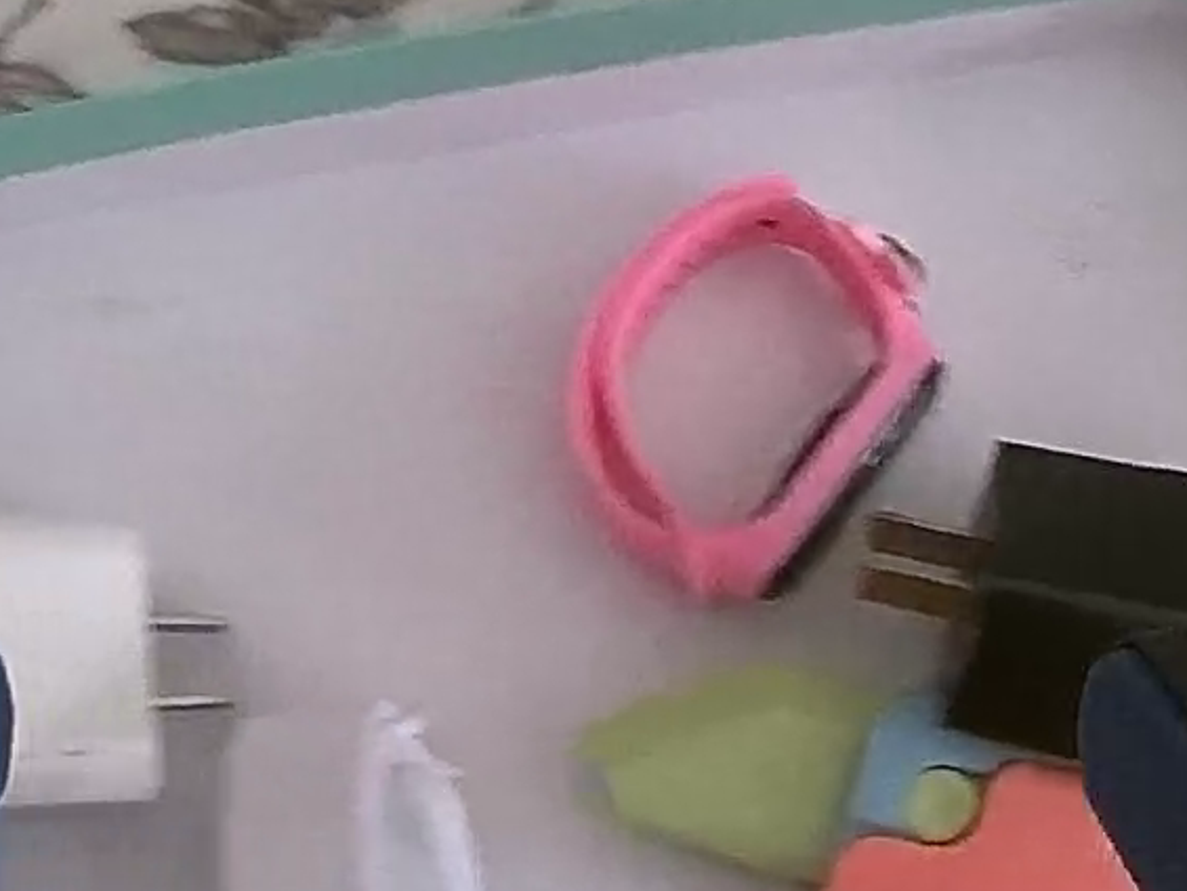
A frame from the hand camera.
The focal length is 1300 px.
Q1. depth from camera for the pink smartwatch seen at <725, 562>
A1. 17.2 centimeters

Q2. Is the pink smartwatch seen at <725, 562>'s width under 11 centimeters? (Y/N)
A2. Y

